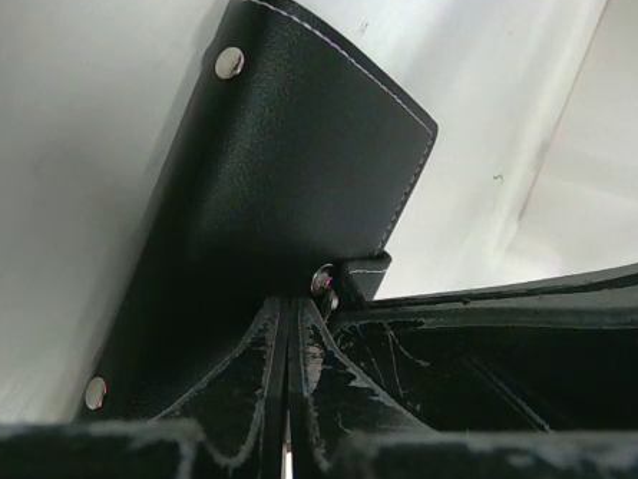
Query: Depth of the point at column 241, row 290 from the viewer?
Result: 14.3cm
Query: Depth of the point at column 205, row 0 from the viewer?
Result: 12.3cm
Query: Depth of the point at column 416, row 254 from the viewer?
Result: 23.1cm
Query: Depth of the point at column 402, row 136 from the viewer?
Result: 16.5cm
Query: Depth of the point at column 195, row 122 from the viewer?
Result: 12.6cm
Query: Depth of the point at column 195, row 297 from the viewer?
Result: 13.4cm
